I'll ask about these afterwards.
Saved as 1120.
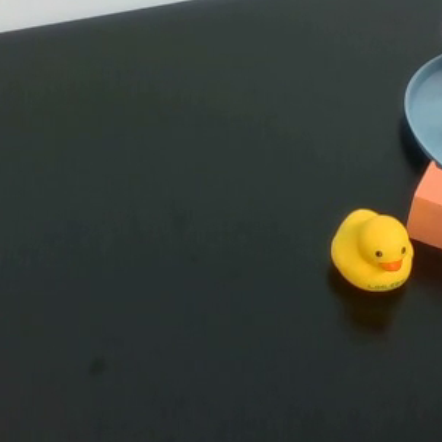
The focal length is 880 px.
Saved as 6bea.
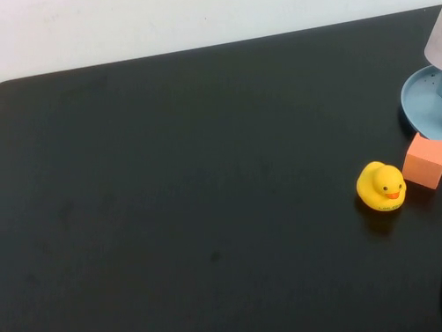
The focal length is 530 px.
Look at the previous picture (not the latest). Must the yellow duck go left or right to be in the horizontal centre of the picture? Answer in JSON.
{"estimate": "left"}
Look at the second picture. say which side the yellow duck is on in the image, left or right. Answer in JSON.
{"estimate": "right"}
